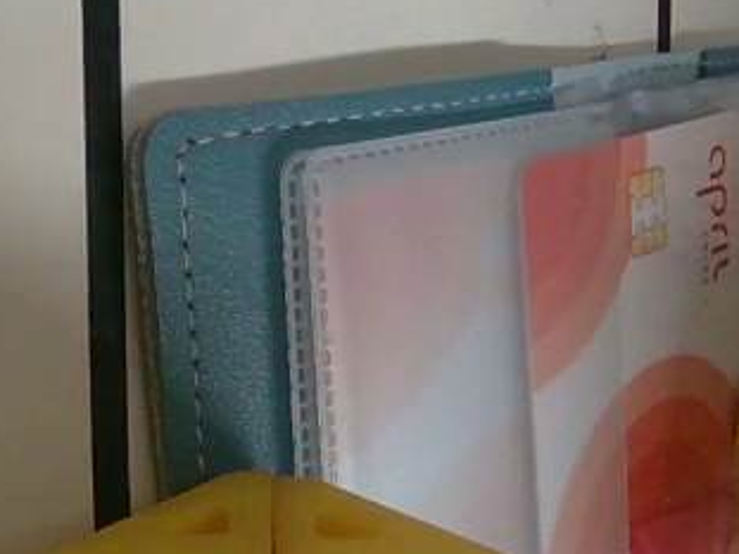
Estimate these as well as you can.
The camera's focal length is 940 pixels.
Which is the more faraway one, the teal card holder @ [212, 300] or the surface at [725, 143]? the surface at [725, 143]
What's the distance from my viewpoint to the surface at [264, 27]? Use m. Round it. 0.10 m
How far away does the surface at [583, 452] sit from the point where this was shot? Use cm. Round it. 13 cm
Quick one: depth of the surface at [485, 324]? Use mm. 110 mm
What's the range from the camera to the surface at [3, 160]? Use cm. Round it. 8 cm
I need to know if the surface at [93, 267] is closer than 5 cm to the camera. no
